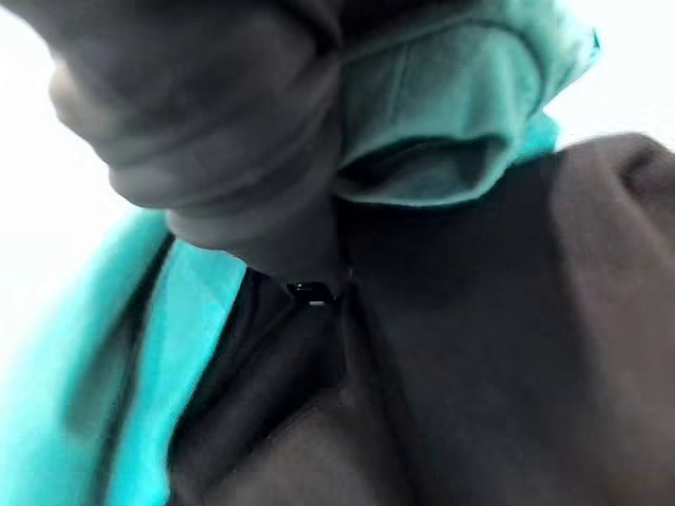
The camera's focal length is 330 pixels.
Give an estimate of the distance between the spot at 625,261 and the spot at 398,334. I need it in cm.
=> About 6.7 centimetres.
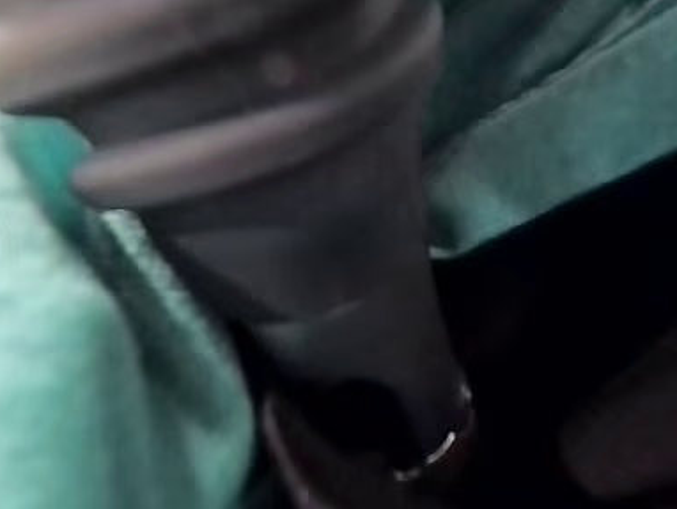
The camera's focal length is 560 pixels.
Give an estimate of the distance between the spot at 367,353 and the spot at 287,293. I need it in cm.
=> About 1.5 centimetres.
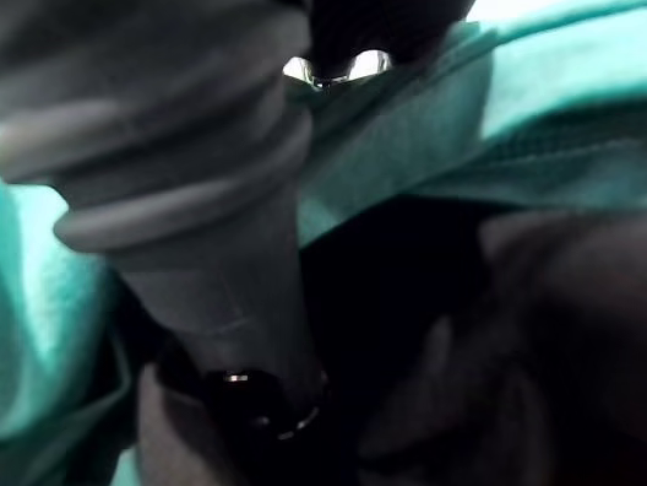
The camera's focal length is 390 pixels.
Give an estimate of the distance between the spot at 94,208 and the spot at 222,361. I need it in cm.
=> About 3.2 centimetres.
